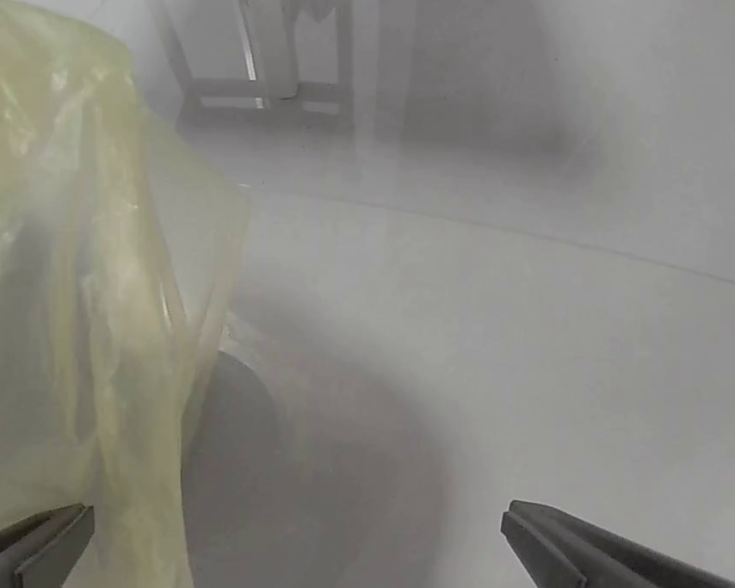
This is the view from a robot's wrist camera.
how far between pixel (700, 336) and pixel (500, 71)
Report lengths in centimetres. Leave out the unit.
27.8

Find the depth of pixel (519, 473). Report lengths in centimetres. Leave out the unit.
26.7

I'd like the distance from the camera to pixel (205, 482). Report lengths in centimetres. Leave out the unit.
25.6

which is deeper pixel (342, 27) or pixel (700, 336)
pixel (342, 27)

camera to pixel (366, 413) distance pls
Report lengths in centimetres. Leave out the unit.
27.6

Tell me the distance between the camera and pixel (500, 71). Report lengths in centimetres. Leave out the unit.
38.3

Where along the depth axis is pixel (660, 167), counting from the camera? Report lengths in centimetres. Leave out the unit.
35.5

